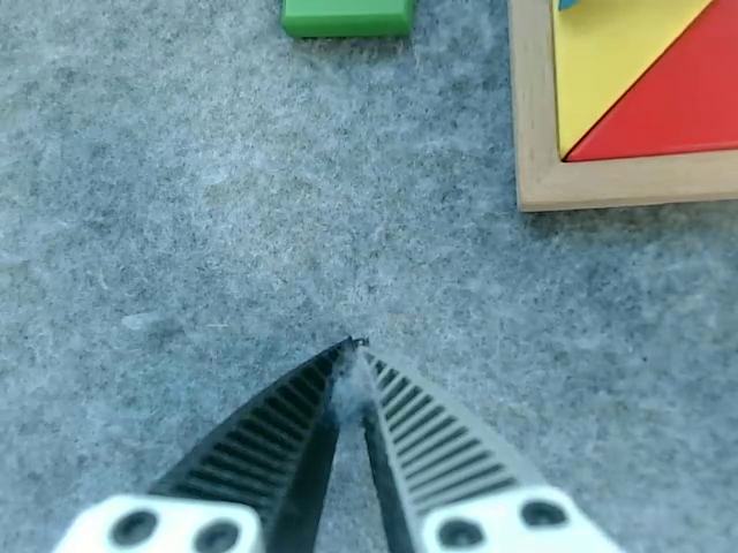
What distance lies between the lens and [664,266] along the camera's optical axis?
12.6 centimetres

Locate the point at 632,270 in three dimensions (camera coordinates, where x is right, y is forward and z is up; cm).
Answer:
(6.4, 12.7, 0.1)

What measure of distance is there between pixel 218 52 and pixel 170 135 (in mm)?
28

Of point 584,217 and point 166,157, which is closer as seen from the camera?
point 584,217

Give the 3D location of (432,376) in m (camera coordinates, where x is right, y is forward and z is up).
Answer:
(0.017, 0.134, -0.026)

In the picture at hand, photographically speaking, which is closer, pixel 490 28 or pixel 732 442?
pixel 732 442

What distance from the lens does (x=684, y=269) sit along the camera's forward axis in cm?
12.5

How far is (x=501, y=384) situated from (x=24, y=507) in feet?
0.465

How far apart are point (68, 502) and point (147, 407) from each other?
3.7 centimetres

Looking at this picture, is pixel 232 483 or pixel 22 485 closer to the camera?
pixel 232 483

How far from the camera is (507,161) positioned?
135mm

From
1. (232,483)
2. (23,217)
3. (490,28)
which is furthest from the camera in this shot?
(23,217)

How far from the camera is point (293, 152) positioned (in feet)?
0.482

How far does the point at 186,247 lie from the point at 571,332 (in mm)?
107

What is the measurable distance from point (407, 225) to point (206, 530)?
8.9 cm

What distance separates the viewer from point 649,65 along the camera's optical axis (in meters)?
0.121

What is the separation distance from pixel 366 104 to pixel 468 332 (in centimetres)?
6.8

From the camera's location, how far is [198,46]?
0.157 meters

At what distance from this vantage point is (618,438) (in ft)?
0.406

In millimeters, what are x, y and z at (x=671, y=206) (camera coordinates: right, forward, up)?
(73, 127, 17)

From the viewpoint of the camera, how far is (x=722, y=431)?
0.120m

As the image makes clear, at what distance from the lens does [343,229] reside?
0.466 feet

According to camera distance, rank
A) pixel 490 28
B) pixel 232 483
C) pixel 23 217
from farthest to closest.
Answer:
pixel 23 217, pixel 490 28, pixel 232 483
